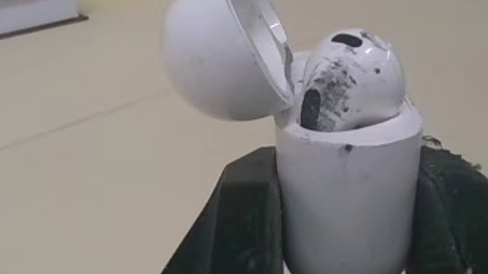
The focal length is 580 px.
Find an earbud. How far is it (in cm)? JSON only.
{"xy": [354, 77], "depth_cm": 7.4}
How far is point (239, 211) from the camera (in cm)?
7.2
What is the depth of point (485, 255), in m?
0.065
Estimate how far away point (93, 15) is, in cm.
47.6
